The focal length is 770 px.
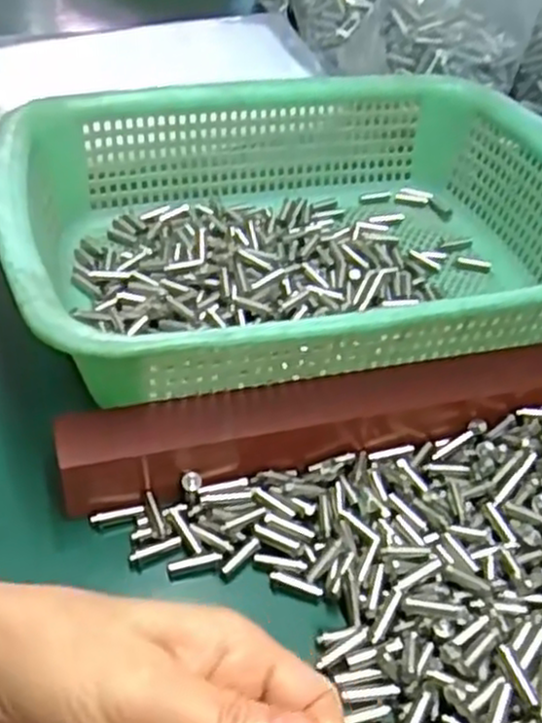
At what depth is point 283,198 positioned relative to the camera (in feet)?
1.608

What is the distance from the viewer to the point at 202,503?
0.320m

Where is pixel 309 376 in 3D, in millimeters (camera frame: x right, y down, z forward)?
(17, 6, 333)

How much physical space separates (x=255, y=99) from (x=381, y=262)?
0.123 metres

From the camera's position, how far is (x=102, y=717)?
0.199 meters

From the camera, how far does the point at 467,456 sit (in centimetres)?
34.3

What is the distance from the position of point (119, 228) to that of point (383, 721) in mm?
300

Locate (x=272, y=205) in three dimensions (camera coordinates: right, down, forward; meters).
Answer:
(0.001, -0.098, 0.486)

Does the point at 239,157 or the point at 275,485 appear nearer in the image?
the point at 275,485

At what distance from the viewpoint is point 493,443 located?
343mm

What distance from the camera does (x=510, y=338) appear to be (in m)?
0.356

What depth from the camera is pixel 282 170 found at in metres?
0.484

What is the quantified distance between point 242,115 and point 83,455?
0.828 feet

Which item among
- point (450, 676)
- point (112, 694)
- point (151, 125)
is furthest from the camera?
point (151, 125)

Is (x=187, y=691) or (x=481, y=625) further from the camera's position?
(x=481, y=625)

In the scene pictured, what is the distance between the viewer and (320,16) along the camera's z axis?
634 millimetres

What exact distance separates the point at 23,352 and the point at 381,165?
10.05 inches

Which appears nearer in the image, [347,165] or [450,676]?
[450,676]

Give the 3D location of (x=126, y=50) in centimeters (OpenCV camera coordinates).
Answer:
(-11.2, -24.3, 60.1)

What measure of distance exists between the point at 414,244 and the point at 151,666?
0.322m

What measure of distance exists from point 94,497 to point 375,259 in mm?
223

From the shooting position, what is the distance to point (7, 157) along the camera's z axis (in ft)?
1.232

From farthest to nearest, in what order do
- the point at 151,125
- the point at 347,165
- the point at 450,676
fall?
the point at 347,165 > the point at 151,125 > the point at 450,676
